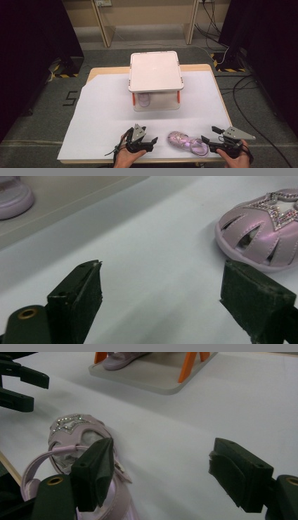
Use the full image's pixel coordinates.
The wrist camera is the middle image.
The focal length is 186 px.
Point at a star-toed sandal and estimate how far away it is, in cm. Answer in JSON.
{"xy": [273, 228], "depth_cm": 13.3}
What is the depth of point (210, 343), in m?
0.123
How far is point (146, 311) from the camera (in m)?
0.135
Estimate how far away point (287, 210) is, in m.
0.135
